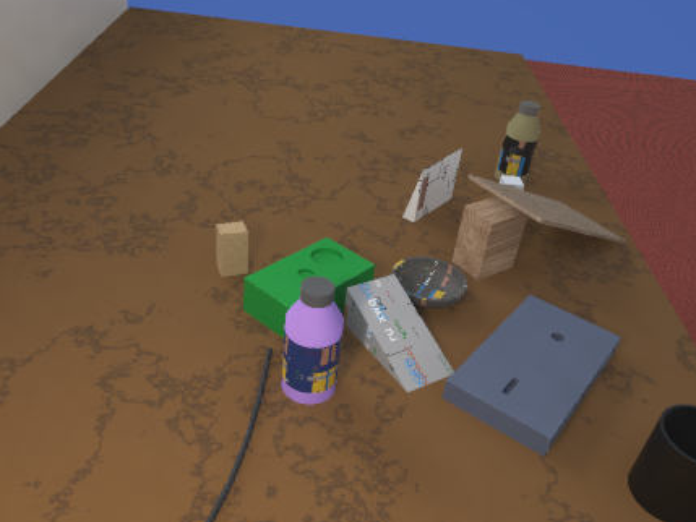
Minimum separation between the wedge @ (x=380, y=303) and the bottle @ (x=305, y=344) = 6 cm
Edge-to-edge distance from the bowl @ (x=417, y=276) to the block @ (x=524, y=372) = 6 cm
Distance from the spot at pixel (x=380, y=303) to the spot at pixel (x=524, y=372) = 17 cm
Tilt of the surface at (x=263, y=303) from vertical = 1°
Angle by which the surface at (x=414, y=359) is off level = 21°
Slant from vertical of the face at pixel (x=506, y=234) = 0°
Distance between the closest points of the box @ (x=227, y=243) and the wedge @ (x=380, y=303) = 14 cm
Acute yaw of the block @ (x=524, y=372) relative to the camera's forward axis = 33°
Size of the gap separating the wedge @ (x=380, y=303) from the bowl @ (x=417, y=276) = 1 cm
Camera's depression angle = 34°
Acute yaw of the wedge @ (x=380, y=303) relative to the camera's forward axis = 36°
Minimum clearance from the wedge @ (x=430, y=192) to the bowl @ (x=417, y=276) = 13 cm
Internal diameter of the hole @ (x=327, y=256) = 4 cm
